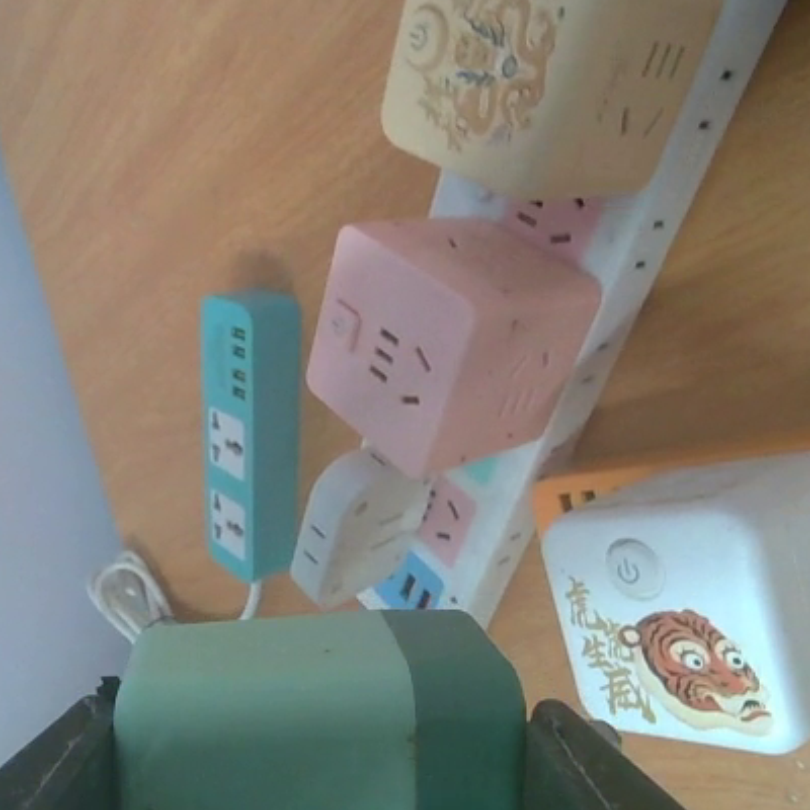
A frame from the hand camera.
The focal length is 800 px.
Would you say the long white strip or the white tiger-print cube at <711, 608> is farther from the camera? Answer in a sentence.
Depth comparison of the long white strip and the white tiger-print cube at <711, 608>: the farther is the long white strip.
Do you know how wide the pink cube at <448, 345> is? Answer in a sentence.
Measured across, the pink cube at <448, 345> comes to 3.2 in.
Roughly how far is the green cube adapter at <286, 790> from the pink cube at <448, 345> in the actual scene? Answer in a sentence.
The vector from the green cube adapter to the pink cube at <448, 345> has a length of 5.9 in.
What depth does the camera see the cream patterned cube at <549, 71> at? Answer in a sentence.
The cream patterned cube at <549, 71> appears at a camera distance of 6.8 in.
